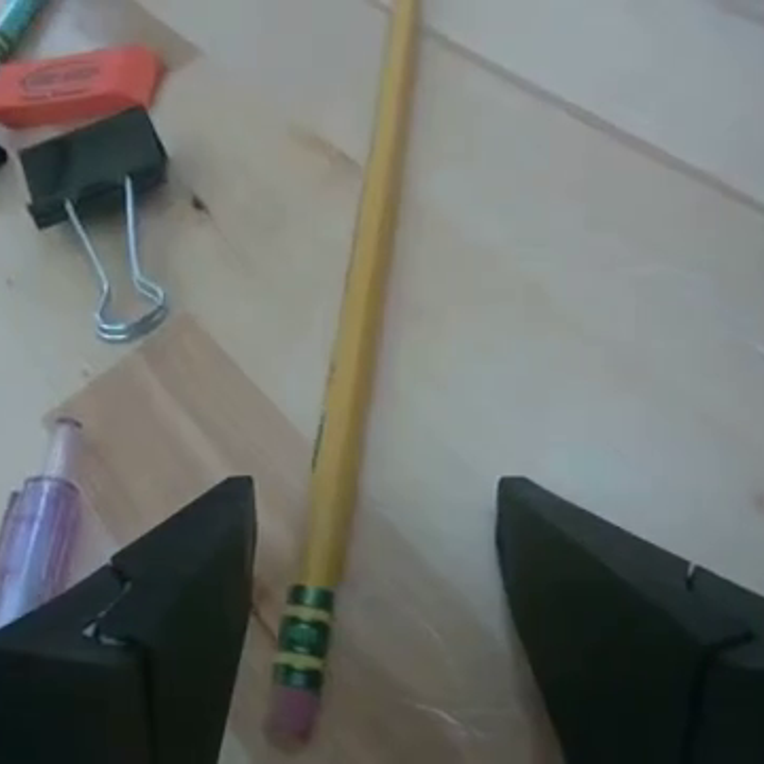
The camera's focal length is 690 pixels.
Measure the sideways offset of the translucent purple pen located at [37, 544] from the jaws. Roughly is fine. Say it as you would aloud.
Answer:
left by two inches
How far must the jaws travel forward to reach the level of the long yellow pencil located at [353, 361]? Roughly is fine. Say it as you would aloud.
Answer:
one inch
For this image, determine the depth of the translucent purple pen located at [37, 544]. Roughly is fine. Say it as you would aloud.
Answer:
five inches
